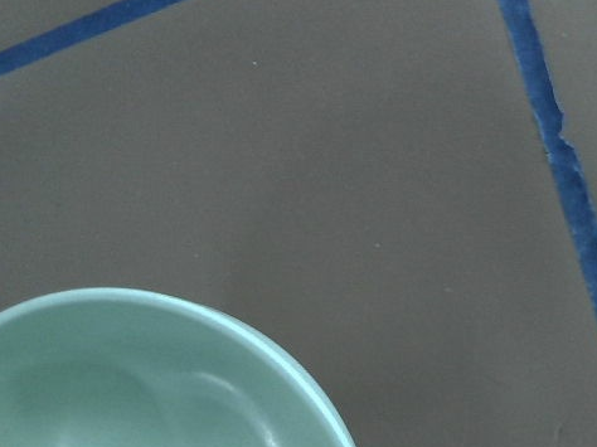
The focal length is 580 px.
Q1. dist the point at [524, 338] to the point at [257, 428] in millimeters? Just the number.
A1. 100

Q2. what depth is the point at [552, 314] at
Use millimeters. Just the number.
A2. 205

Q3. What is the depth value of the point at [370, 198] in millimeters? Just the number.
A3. 221

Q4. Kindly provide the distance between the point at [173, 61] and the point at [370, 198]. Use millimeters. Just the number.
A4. 99

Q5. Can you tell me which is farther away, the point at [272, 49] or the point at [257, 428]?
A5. point at [272, 49]

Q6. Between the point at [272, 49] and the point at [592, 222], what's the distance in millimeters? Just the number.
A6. 136

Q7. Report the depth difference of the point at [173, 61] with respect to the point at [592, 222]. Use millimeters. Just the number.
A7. 40

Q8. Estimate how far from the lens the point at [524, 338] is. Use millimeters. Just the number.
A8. 207

